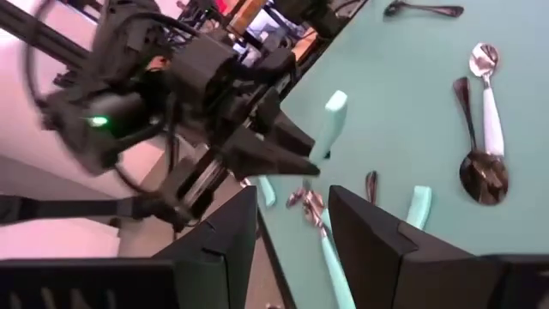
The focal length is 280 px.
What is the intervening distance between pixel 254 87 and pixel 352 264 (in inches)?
8.08

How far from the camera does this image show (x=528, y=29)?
317 mm

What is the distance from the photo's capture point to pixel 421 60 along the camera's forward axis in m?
0.415

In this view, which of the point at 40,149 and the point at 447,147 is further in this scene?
the point at 40,149

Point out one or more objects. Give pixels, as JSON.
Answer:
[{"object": "teal handle", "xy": [333, 116]}]

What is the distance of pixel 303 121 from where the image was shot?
0.574 metres

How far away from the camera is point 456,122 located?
1.074 feet

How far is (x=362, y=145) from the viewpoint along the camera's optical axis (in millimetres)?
422

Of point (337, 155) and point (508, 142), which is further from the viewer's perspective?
point (337, 155)

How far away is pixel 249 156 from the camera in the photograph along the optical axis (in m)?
0.230

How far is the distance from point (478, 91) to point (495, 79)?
0.81 inches

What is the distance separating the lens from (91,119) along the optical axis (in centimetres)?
21.6

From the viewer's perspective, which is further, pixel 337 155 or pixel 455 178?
pixel 337 155

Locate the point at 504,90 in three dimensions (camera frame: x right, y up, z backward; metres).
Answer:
(0.256, 0.071, -0.305)

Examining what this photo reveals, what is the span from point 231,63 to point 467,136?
27.2cm

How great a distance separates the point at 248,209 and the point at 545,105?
0.339 metres

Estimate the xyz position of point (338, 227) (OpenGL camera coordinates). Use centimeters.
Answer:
(2.2, -2.5, -9.5)

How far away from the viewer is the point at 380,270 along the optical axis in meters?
0.069
